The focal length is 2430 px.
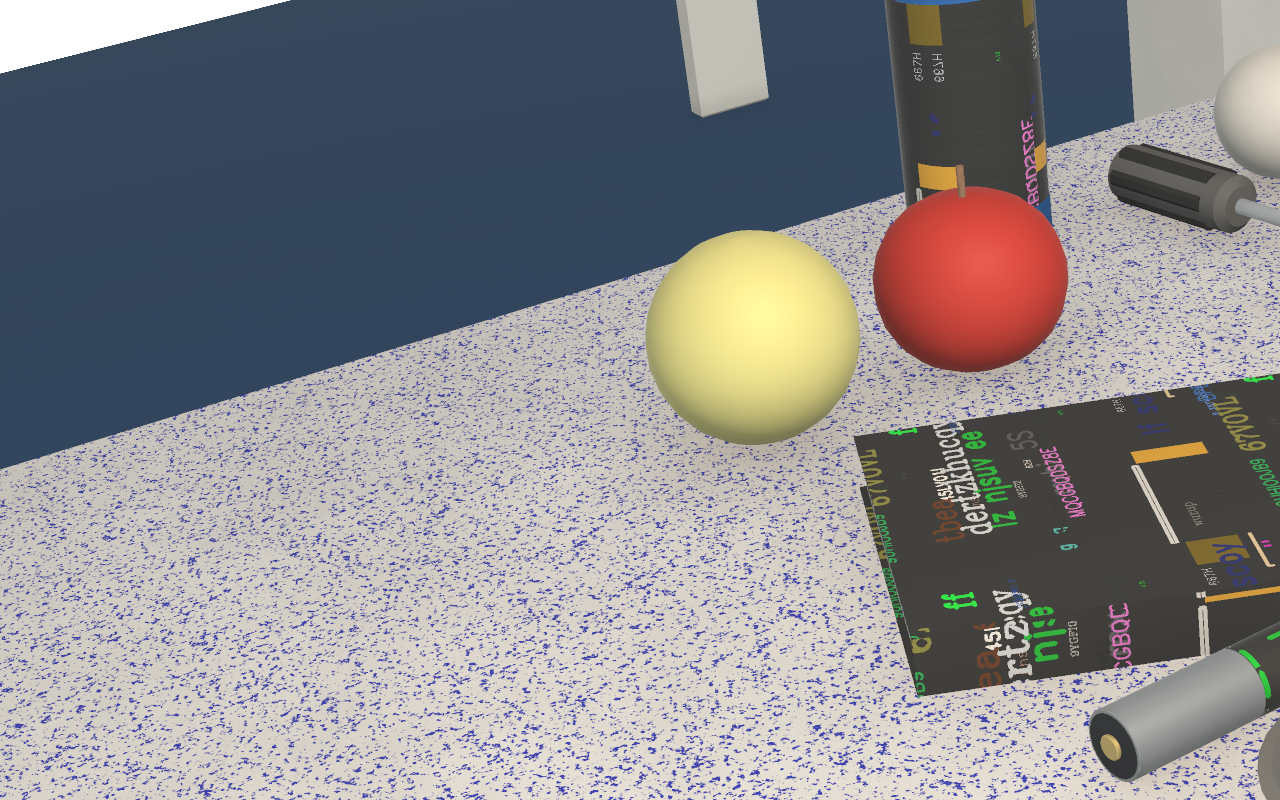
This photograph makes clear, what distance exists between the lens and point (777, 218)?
140.61 inches

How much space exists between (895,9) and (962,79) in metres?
0.034

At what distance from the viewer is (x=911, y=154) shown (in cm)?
87.3

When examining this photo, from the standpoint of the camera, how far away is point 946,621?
613mm

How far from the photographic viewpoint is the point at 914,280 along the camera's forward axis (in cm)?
76.2

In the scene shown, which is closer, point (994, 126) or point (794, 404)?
point (794, 404)

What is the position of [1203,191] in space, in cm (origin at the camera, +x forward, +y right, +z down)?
(85.8, 19.9, -7.4)

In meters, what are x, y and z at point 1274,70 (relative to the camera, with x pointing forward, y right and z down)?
(0.879, 0.230, -0.119)

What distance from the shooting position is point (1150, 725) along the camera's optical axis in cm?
56.2

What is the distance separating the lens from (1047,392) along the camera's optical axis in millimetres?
768

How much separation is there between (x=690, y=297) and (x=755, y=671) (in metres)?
0.139

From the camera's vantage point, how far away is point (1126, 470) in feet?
2.209

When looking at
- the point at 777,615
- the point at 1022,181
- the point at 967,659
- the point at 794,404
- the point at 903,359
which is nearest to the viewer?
the point at 967,659

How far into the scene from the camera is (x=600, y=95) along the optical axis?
425.3 cm

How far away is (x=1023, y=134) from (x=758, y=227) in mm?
2693

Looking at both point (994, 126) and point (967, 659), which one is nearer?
point (967, 659)

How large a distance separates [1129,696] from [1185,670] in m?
0.017

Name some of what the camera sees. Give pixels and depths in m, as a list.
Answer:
- screwdriver [1186, 189]: 0.865 m
- battery [1189, 707]: 0.567 m
